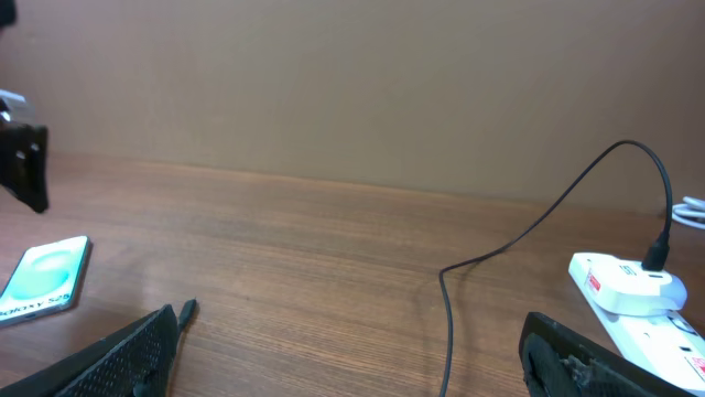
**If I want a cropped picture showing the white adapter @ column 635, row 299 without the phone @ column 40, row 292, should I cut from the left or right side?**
Left.

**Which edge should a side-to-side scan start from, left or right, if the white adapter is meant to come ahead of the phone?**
Right.

